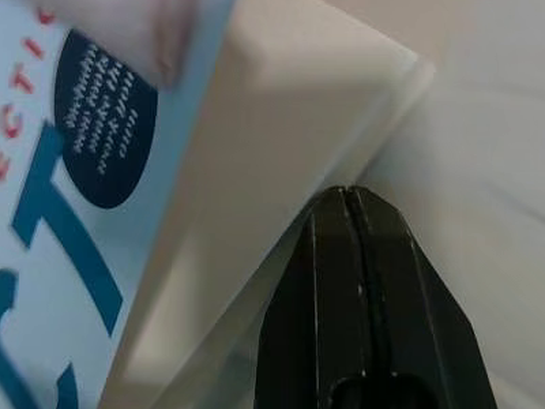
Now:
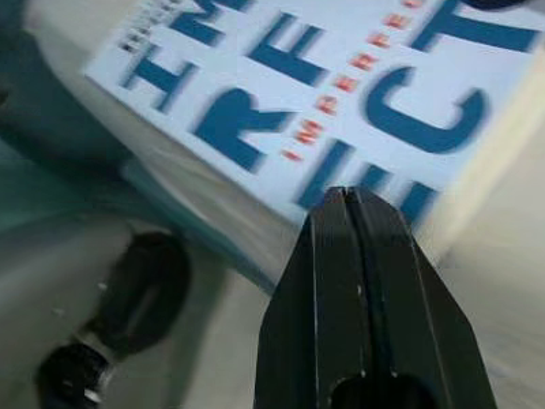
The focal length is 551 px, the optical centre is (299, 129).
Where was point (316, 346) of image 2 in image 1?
on the gripper
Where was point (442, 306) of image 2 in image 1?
on the gripper
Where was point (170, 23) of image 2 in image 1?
out of view
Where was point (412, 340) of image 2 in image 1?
on the gripper
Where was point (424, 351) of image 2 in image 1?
on the gripper
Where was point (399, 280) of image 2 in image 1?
on the gripper
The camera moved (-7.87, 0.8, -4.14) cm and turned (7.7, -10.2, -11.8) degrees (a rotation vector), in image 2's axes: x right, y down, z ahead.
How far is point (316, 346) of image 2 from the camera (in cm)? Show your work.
In image 1: it moves with the camera, so can't triangulate
Estimated depth ≈ 6.6 cm
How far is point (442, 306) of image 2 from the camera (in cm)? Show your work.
In image 1: it moves with the camera, so can't triangulate
Estimated depth ≈ 7.6 cm
